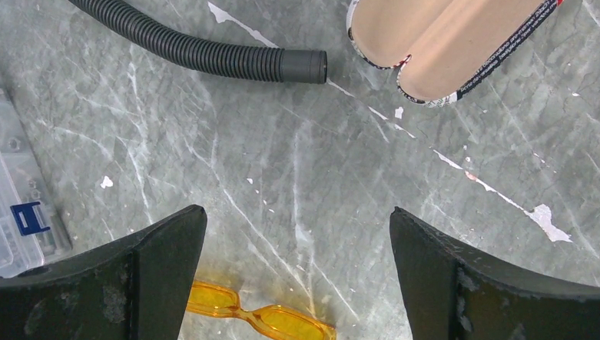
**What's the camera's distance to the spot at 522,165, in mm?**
Roughly 231 mm from the viewpoint.

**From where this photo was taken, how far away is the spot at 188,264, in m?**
Looks like 0.132 m.

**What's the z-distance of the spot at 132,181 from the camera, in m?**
Depth: 0.297 m.

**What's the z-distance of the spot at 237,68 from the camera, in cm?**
24.8 cm from the camera.

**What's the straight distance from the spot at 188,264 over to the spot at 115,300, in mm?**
Best guess: 50 mm.

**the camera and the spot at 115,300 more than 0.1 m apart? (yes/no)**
no

